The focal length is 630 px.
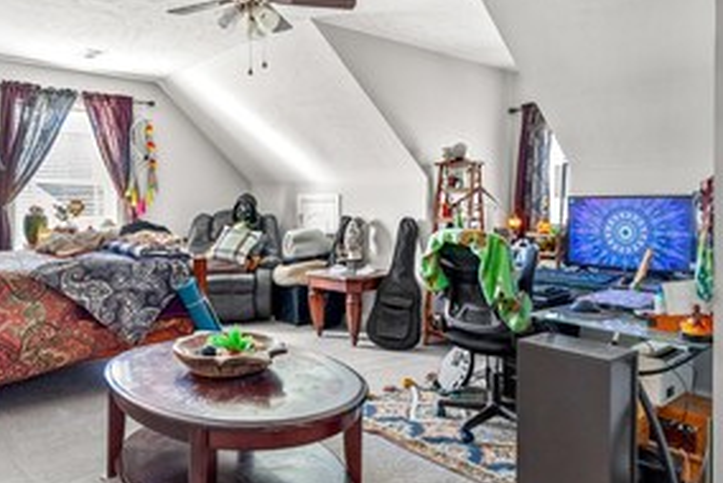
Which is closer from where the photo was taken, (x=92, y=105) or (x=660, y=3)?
(x=660, y=3)

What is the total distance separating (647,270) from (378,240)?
2585 mm

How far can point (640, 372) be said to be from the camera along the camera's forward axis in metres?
2.15

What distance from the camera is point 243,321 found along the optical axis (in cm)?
583

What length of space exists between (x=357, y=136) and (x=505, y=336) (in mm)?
2705

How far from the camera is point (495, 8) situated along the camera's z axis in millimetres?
3388

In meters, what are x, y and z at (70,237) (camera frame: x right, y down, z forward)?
(-1.96, -0.04, 4.31)

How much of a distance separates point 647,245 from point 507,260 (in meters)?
1.02

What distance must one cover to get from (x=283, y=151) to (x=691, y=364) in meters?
4.38

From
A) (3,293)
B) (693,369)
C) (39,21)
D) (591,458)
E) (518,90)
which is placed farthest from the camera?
(518,90)

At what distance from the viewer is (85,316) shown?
356 cm

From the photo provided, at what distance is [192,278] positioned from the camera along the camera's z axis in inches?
155

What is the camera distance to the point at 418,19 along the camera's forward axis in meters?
4.28

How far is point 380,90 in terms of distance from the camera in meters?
4.79

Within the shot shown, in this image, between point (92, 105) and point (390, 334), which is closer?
point (390, 334)

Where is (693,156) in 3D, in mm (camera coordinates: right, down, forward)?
(1795, -469, 3308)

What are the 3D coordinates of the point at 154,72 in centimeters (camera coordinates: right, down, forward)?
(-198, -165, 601)

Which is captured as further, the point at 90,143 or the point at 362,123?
the point at 90,143

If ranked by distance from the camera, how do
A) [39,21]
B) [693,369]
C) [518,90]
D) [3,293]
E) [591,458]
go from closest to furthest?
[591,458] < [693,369] < [3,293] < [39,21] < [518,90]

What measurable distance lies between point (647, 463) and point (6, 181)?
552 centimetres

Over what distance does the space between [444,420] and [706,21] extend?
2.32 metres

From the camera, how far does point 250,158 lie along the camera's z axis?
22.2 ft

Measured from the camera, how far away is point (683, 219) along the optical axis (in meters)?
3.24
